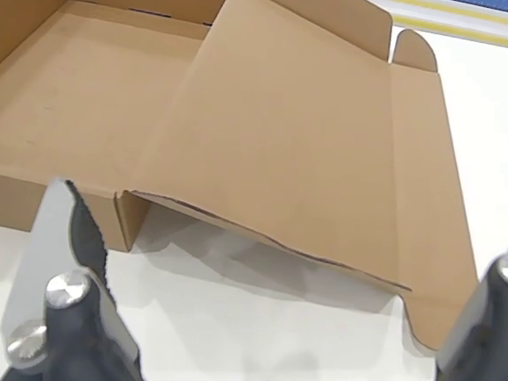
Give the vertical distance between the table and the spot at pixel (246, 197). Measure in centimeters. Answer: about 4.6 centimetres
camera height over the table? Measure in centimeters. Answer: about 28.2 centimetres
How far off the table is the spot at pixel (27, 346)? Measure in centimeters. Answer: about 19.5 centimetres
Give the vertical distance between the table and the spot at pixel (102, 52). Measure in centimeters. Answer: about 0.0 centimetres
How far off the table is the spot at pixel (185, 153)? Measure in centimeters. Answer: about 6.2 centimetres
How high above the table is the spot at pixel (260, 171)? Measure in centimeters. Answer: about 4.5 centimetres
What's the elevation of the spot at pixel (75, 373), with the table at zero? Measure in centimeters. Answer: about 20.2 centimetres
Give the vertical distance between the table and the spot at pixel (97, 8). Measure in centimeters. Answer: about 0.0 centimetres
